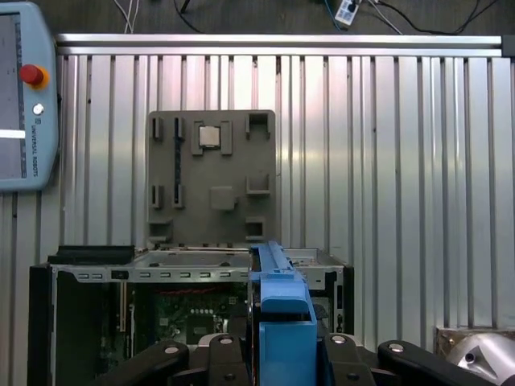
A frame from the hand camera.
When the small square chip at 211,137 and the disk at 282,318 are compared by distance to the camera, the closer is the disk.
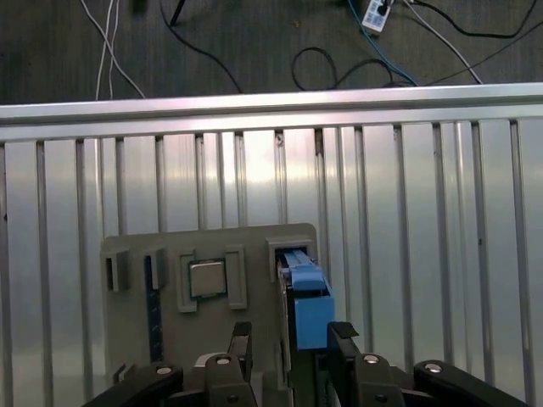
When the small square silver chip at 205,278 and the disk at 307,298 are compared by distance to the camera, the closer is the disk.
